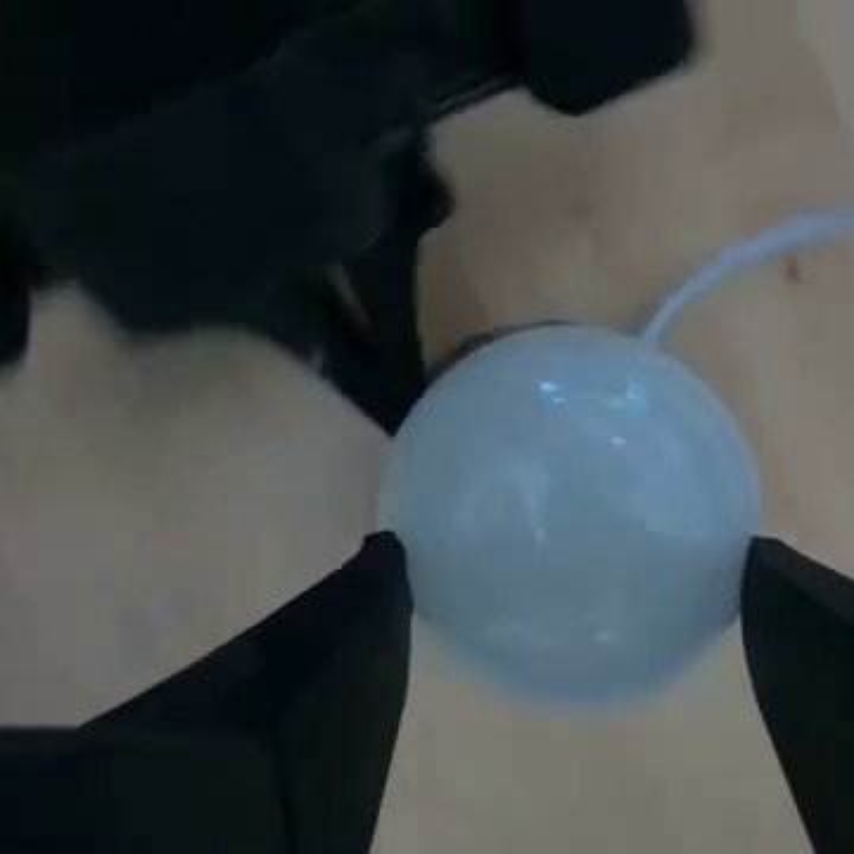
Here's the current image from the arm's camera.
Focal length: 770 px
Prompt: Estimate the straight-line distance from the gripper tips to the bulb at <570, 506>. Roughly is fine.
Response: around 1 cm

